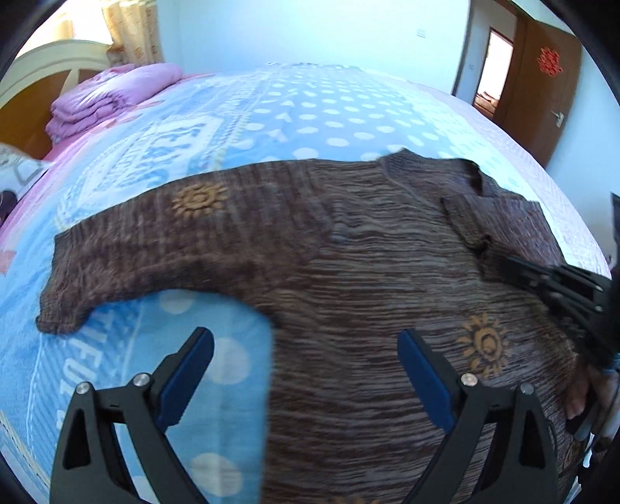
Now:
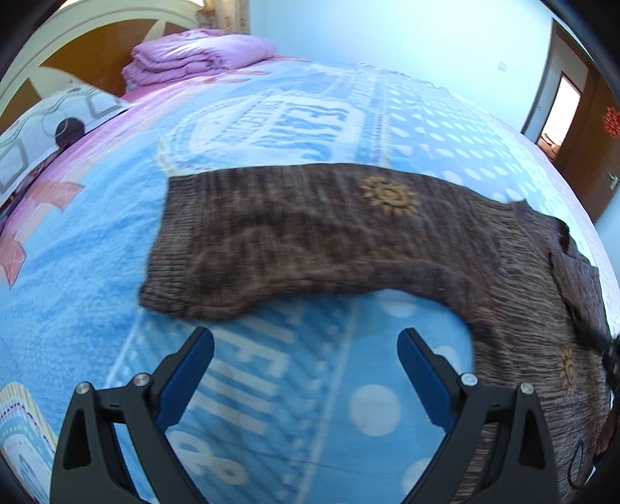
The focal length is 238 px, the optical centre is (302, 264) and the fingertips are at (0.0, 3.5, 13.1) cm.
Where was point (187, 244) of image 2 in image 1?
[59, 284]
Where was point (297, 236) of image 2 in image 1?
[115, 261]
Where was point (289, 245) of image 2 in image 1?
[107, 270]
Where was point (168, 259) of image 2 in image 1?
[48, 297]
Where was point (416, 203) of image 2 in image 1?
[224, 197]
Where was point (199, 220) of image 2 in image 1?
[69, 264]
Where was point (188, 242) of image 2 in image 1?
[61, 282]
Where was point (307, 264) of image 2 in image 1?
[105, 283]
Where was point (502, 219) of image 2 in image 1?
[361, 179]
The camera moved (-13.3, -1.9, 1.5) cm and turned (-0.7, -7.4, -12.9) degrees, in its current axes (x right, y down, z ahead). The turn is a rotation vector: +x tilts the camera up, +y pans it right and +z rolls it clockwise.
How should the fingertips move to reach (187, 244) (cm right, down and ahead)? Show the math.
In image 1: (59, 284)
Lens distortion: too large to triangulate
Estimated depth ≈ 14.7 cm
Right of the camera ≈ -7.8 cm
Down from the camera ≈ -1.3 cm
Offset = (right, down, depth) − fingertips = (-7.8, -1.3, 14.7) − (0.0, 3.5, 13.1) = (-7.8, -4.8, 1.6) cm
Would the fingertips close on that exact spot? no
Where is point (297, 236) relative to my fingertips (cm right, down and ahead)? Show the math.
In image 1: (115, 261)
Lens distortion: too large to triangulate
Estimated depth ≈ 16.0 cm
Right of the camera = (x − centre x) × depth / focal length = (297 − 302) × 16.0 / 238 = -0.3 cm
Down from the camera = (y − centre y) × depth / focal length = (236 − 264) × 16.0 / 238 = -1.9 cm
Offset = (right, down, depth) − fingertips = (-0.3, -1.9, 16.0) − (0.0, 3.5, 13.1) = (-0.3, -5.4, 2.9) cm
Would the fingertips close on that exact spot? no
